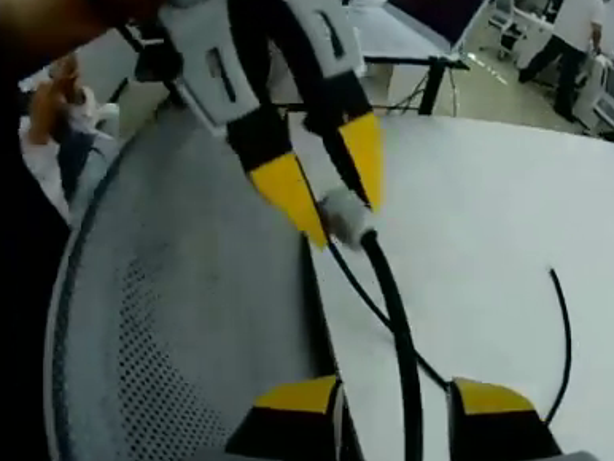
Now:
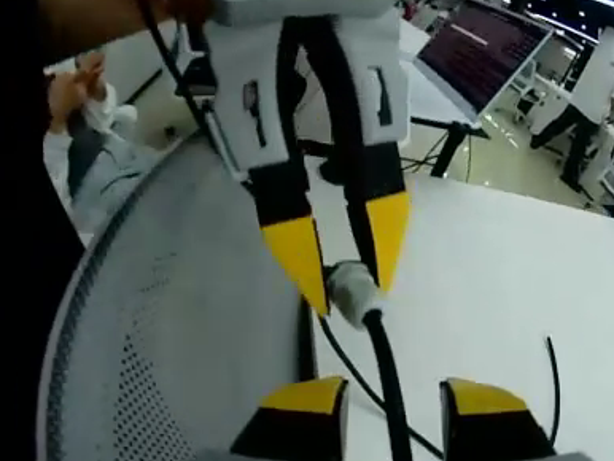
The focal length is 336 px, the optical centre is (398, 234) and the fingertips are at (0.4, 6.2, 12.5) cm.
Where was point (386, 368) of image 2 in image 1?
[388, 289]
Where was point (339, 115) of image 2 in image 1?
[296, 60]
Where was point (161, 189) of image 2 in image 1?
[140, 159]
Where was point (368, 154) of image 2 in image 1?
[330, 87]
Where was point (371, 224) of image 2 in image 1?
[348, 148]
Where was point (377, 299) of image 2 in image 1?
[370, 220]
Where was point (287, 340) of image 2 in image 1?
[291, 289]
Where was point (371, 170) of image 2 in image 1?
[337, 101]
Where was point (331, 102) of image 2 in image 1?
[286, 51]
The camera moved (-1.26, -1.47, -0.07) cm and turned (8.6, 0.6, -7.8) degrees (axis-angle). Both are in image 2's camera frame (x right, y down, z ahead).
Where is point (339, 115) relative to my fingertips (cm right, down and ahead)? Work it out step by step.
Same point in image 1: (296, 60)
Lens distortion: too large to triangulate
Depth ~ 13.8 cm
Right of the camera ~ -2.6 cm
Down from the camera ~ -5.2 cm
Offset = (right, down, depth) - fingertips = (-2.6, -5.2, 13.8) - (0.4, 6.2, 12.5) = (-3.0, -11.4, 1.3) cm
If I closed now, would that point be between the fingertips? no
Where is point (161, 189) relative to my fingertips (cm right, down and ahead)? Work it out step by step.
Same point in image 1: (140, 159)
Lens distortion: too large to triangulate
Depth ~ 14.8 cm
Right of the camera ~ -12.8 cm
Down from the camera ~ -2.4 cm
Offset = (right, down, depth) - fingertips = (-12.8, -2.4, 14.8) - (0.4, 6.2, 12.5) = (-13.2, -8.6, 2.3) cm
If I closed now, would that point be between the fingertips? no
